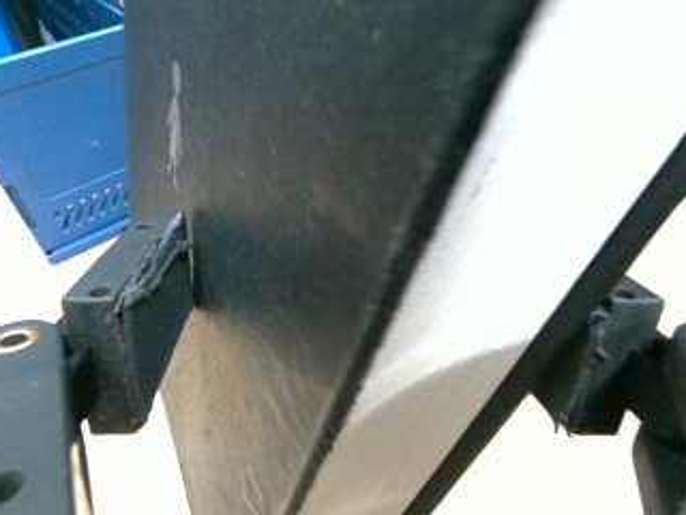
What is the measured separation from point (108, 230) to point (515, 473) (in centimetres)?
21.1

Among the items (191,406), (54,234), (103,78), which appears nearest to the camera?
(191,406)

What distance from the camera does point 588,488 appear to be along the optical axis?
153mm

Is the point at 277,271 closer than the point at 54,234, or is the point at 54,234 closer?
the point at 277,271

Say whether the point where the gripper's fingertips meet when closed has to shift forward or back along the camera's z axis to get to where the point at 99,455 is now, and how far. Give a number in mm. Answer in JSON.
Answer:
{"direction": "forward", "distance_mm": 48}

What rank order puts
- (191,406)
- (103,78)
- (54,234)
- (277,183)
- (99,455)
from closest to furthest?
(277,183) → (191,406) → (99,455) → (103,78) → (54,234)

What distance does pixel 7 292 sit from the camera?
8.20 inches

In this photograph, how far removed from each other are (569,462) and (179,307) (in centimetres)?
13.8

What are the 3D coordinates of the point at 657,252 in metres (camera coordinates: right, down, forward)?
(0.146, -0.003, 0.228)

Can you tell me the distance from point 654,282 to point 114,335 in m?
0.23

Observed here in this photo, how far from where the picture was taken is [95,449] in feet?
0.52

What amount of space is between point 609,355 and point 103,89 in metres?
0.21

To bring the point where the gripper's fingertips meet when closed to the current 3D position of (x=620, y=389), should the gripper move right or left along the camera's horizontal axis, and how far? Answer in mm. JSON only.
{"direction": "right", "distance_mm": 47}

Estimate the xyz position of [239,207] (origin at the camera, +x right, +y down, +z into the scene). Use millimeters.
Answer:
(-17, -8, 73)

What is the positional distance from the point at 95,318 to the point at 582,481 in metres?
0.16

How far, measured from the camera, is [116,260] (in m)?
0.08

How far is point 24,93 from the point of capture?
6.98 inches

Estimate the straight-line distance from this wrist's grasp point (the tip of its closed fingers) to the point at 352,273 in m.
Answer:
0.06

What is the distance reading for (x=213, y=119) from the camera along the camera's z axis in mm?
79

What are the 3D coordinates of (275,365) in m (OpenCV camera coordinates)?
(-0.010, 0.016, 0.068)

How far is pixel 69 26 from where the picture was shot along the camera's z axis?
0.33m

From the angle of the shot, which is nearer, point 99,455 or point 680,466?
point 680,466

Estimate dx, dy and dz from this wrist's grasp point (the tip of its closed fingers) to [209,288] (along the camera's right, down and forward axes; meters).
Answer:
(-0.023, 0.011, -0.015)

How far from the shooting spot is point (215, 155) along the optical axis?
0.08 meters

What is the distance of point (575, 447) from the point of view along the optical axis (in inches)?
6.37

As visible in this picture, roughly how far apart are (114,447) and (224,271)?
11.6 cm

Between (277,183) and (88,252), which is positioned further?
(88,252)
